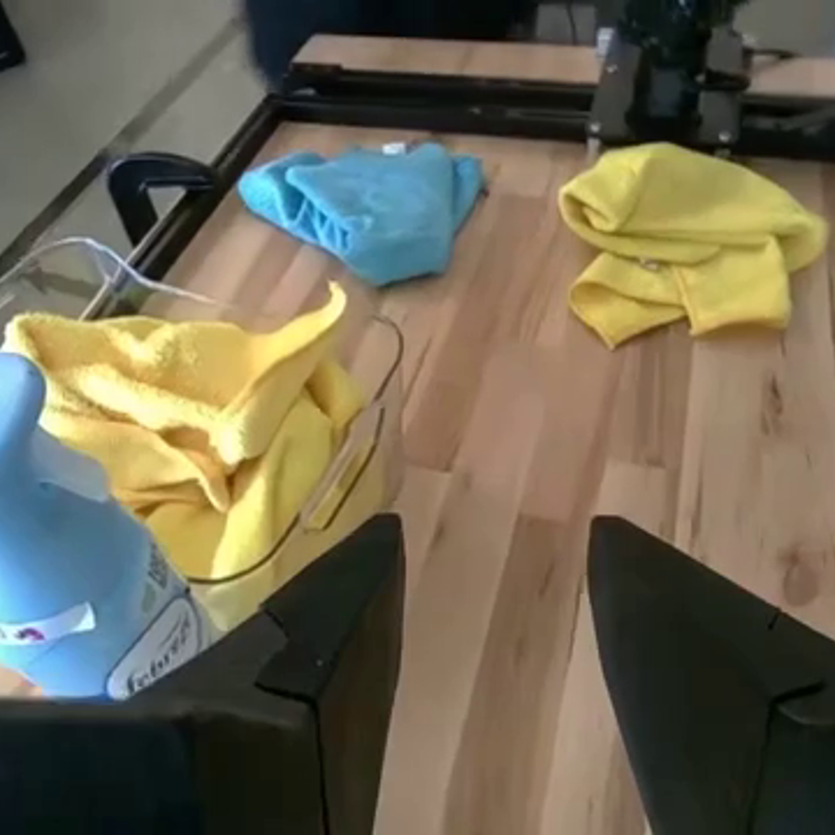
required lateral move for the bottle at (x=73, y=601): Left.
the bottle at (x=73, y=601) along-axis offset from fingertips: 3.5 inches.
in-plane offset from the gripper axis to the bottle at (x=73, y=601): Left 4.5 inches and down 2.6 inches.
